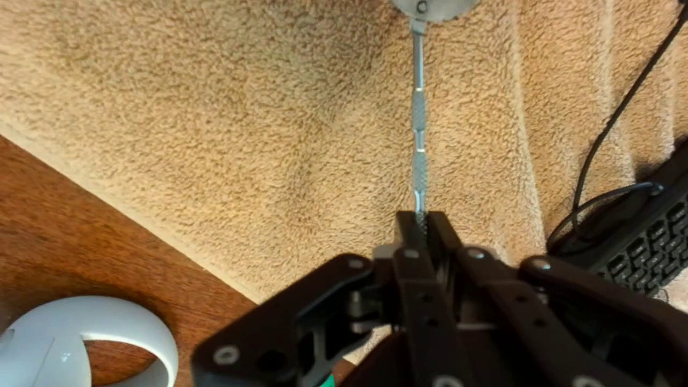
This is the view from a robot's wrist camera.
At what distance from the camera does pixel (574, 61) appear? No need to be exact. 9 inches
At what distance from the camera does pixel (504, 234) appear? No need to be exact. 11 inches
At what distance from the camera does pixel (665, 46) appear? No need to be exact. 9 inches
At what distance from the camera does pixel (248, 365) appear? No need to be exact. 3 inches
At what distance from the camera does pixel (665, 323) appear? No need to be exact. 4 inches
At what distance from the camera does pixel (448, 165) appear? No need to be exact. 9 inches
